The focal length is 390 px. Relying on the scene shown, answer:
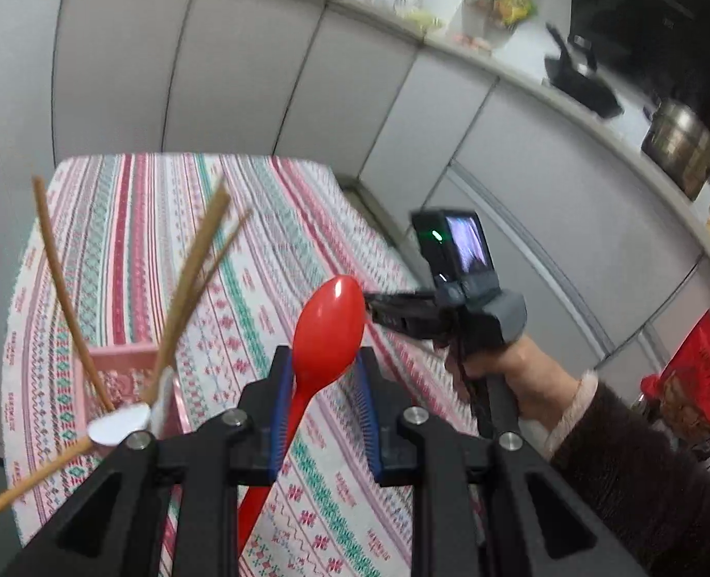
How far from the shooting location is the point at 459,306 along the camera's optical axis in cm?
24.4

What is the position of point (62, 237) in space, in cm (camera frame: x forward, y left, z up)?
(29.5, 39.9, 6.6)

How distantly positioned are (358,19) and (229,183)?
2.421ft

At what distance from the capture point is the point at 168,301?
32.9 centimetres

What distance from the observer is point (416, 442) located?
66 mm

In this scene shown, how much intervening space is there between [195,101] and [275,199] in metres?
0.551

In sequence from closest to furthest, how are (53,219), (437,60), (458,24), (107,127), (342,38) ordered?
(53,219) < (107,127) < (342,38) < (437,60) < (458,24)

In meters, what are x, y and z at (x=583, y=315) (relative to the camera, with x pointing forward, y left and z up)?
(0.619, -0.552, -0.070)

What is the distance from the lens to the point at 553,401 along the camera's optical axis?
0.742 feet

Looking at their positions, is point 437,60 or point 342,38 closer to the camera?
point 342,38

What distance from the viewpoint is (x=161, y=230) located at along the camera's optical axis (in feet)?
1.290

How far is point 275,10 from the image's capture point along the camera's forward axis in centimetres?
62.5

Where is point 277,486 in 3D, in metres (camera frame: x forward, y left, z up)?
(0.250, 0.068, -0.187)

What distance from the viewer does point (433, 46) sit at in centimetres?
86.3

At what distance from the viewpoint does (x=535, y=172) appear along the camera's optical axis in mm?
693

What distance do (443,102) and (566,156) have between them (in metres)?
0.471

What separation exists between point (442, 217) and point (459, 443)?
0.695 ft

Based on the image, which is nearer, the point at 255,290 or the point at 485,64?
the point at 255,290

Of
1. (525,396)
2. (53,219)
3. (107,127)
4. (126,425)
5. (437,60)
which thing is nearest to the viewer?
(126,425)

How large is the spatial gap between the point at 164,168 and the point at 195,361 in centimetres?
39.7

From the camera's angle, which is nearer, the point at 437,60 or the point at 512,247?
the point at 512,247

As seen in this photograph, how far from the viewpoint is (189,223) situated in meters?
0.427
